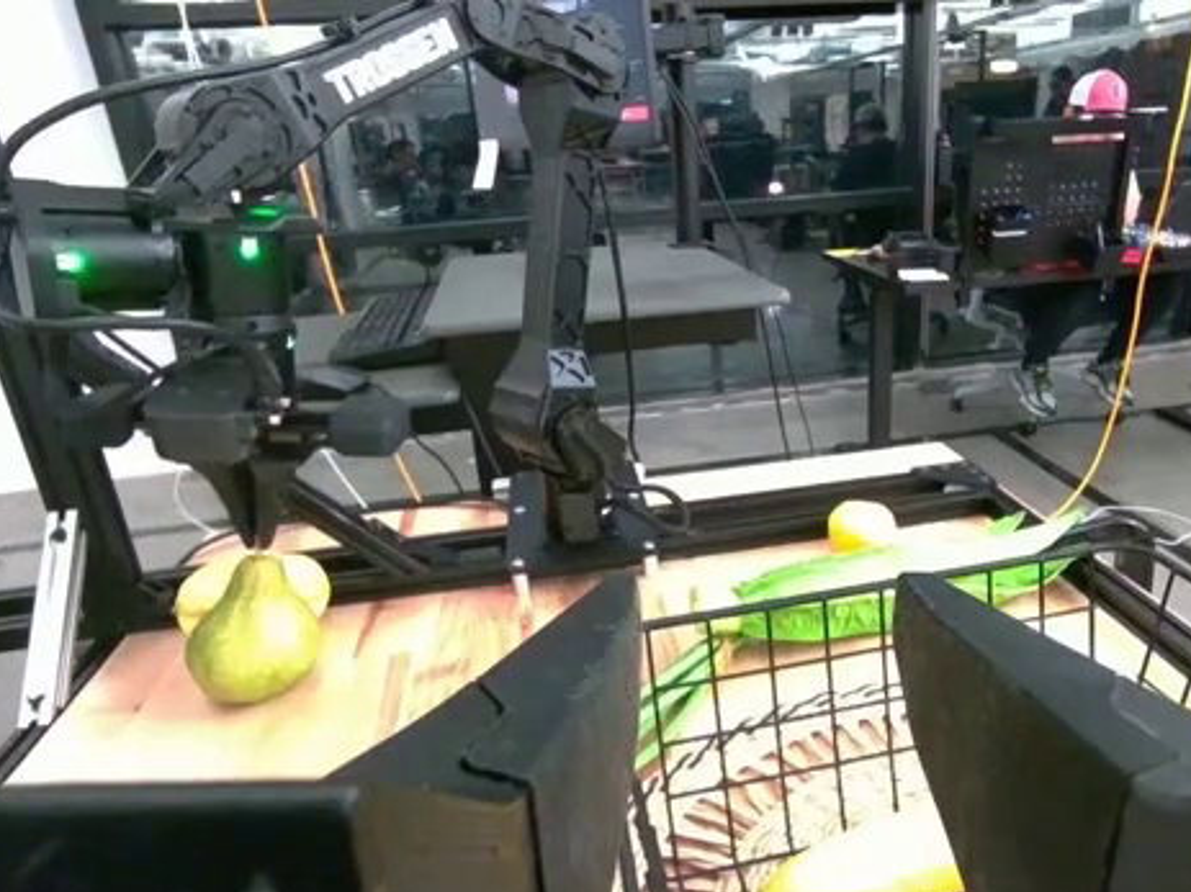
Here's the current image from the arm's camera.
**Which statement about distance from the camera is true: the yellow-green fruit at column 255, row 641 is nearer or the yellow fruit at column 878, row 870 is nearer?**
the yellow fruit is nearer

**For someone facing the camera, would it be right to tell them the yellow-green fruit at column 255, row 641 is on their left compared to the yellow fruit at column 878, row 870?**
no

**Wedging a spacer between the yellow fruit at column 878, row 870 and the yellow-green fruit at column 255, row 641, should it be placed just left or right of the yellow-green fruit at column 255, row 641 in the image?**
right

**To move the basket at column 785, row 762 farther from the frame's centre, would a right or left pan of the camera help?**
left

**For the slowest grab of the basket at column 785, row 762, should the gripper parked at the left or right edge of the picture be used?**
left

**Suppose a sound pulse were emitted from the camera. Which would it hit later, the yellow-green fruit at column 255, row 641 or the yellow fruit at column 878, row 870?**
the yellow-green fruit

